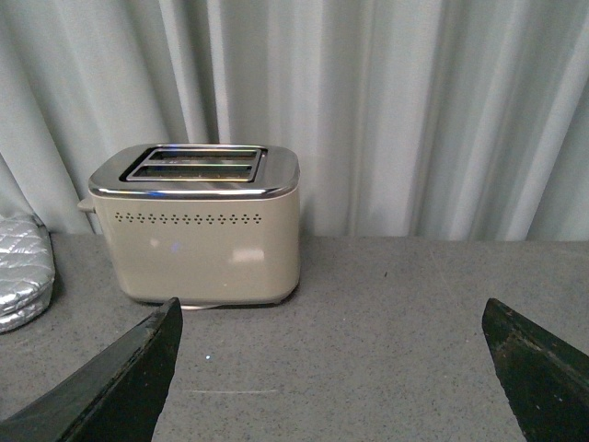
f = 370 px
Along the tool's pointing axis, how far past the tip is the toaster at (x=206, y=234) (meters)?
0.290 m ahead.
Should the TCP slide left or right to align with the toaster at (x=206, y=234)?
Going by the photo, left.
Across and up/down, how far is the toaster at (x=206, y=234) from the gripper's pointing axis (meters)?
Go 0.113 m to the left and 0.154 m down.
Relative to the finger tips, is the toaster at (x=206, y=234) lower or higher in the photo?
In the photo, the toaster at (x=206, y=234) appears higher than the finger tips.
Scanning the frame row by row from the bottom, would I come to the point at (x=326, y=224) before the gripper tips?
No.
